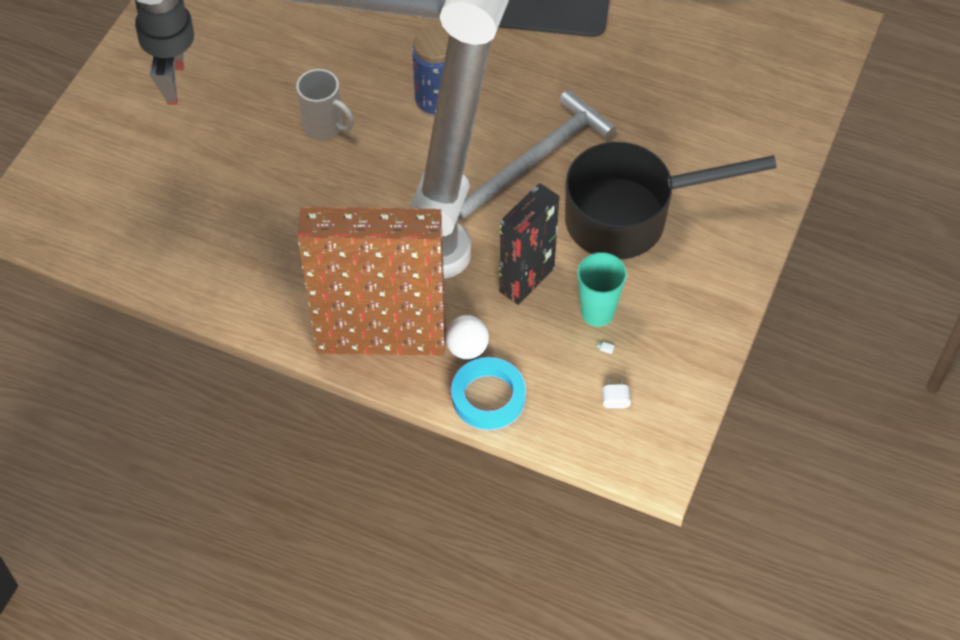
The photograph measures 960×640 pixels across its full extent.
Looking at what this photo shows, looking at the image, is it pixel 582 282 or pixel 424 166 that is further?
pixel 424 166

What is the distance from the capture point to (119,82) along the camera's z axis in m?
2.819

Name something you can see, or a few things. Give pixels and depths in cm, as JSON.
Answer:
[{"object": "jar", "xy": [428, 65], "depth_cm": 267.1}, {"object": "hammer", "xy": [541, 150], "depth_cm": 270.9}]

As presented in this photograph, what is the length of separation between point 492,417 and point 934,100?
6.512 ft

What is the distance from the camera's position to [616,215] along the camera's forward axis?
2662 mm

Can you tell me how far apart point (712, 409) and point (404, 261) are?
1.766 ft

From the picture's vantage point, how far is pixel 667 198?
8.580 feet

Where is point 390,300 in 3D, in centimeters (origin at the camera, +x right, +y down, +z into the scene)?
(-13.2, -2.9, 239.3)

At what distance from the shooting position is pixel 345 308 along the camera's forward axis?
241.3cm

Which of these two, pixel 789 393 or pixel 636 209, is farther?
pixel 789 393

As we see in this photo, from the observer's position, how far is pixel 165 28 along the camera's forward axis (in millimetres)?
2298

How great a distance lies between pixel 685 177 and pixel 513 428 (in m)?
0.497

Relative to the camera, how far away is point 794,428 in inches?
136.65

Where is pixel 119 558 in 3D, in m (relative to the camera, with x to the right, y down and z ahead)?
(-0.736, 0.487, 3.312)

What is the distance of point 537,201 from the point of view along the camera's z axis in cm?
243.7

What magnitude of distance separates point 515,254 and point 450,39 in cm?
42.2

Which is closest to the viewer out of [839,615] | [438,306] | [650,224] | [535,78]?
[438,306]

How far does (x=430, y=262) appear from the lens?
230.6cm
